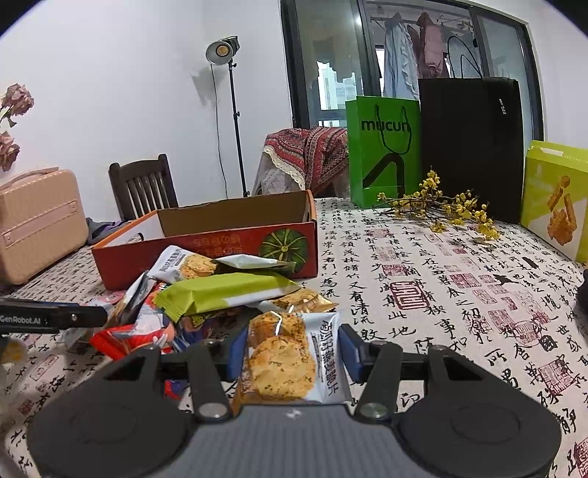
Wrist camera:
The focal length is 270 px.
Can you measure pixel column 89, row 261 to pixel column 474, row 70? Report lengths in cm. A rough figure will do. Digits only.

342

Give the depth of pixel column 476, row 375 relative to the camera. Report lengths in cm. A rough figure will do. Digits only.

6

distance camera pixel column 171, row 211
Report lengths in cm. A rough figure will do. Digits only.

52

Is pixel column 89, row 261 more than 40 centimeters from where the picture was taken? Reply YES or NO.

YES.

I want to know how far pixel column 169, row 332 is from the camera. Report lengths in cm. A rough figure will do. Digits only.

18

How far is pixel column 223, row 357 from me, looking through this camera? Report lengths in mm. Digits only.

96

